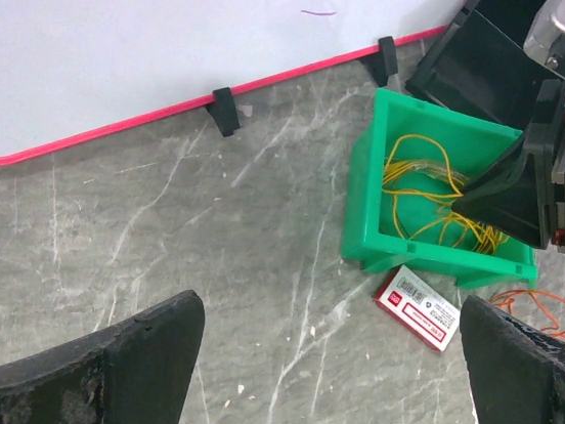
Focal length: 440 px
**Question:** Is the pixel column number of the green bin at [474, 138] lower than that of the image's centre column?
**Answer:** no

**Question:** If the camera had to dodge the whiteboard at [43, 74], which way should it dodge, left or right?
**Answer:** right

